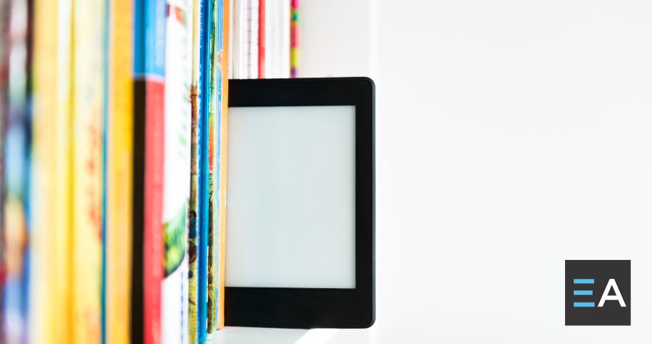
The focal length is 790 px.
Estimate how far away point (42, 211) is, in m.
0.340
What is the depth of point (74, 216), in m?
0.355
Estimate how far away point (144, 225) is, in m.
0.372
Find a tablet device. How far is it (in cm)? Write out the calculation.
Pixel: (301, 203)
Opposite edges: (298, 327), (301, 80)
Size in pixels = √((301 − 298)² + (327 − 80)²) = 247 px
Physical size ≈ 16.8 cm
Depth = focal length × physical size / size in pixels = 790 × 16.8 / 247 = 53.7 cm
